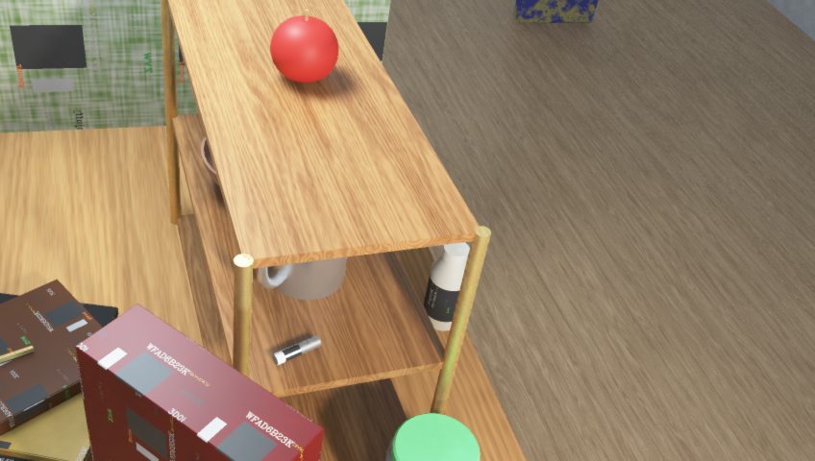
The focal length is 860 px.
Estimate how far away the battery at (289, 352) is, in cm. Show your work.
Real size ≈ 4.5 cm
Edge pixels: (273, 360), (319, 340)
Size in the image = √((319 − 273)² + (360 − 340)²) = 50 px
Depth = focal length × real size ÷ size in the image = 860 × 4.5 ÷ 50 = 77.4 cm
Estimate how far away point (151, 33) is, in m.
1.18
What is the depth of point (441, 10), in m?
3.23
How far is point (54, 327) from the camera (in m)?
0.90
